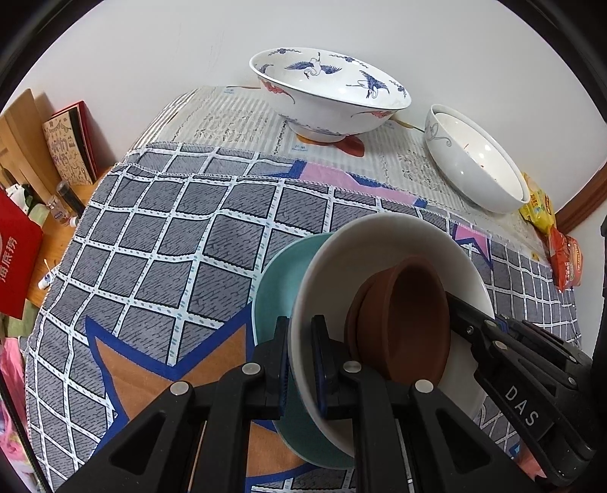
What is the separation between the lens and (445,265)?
124mm

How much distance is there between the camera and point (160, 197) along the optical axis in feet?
0.559

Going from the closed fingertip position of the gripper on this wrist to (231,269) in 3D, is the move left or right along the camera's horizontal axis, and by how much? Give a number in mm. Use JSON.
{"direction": "left", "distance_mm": 44}

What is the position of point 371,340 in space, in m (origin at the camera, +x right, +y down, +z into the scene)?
(0.029, 0.031, 0.088)

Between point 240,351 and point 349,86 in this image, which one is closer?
point 240,351

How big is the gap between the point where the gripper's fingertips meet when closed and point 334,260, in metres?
0.044

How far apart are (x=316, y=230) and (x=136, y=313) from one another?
13.8 centimetres

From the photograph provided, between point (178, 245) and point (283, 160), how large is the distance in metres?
0.125

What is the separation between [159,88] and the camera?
10.37 inches

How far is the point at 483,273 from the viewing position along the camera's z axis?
20.1 cm

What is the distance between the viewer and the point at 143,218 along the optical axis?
0.523ft

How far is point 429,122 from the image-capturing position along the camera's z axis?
0.223 meters

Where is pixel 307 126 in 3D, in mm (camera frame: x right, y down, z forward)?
(7, -134, 200)

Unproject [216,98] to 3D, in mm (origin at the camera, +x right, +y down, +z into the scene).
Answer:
(-118, -235, 255)

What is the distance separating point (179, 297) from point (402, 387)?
0.417 ft

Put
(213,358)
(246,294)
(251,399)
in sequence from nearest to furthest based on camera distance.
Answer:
(251,399) → (213,358) → (246,294)

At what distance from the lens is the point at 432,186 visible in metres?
0.244

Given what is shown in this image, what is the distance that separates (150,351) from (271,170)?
17.1 cm

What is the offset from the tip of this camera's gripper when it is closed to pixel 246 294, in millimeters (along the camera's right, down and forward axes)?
(-34, -15, 16)

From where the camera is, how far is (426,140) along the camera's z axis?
0.247 metres

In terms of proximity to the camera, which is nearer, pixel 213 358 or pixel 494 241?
pixel 213 358

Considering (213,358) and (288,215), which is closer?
(213,358)

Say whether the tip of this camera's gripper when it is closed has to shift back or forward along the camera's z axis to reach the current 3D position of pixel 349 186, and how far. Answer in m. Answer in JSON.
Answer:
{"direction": "forward", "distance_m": 0.066}

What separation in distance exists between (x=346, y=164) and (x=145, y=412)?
25.3 cm

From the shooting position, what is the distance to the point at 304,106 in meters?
0.167

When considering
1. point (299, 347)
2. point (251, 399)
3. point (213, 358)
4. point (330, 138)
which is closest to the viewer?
point (251, 399)

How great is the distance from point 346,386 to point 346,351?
0.70 inches
